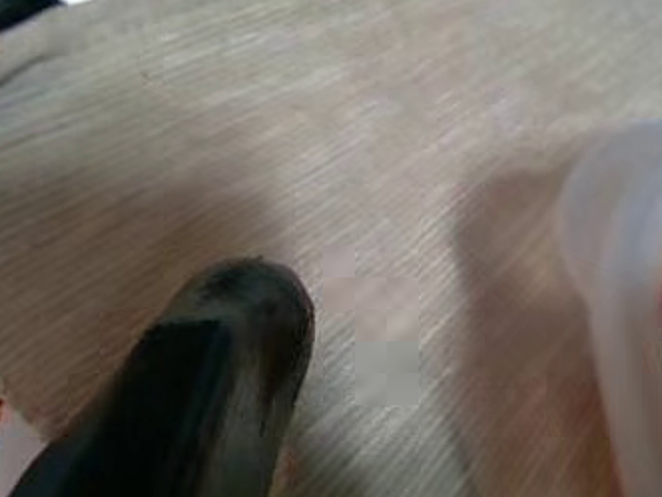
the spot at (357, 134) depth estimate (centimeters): 15.9
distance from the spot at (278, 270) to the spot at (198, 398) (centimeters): 3.2
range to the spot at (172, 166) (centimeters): 13.8
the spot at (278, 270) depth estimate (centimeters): 10.1
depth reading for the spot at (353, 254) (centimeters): 14.2
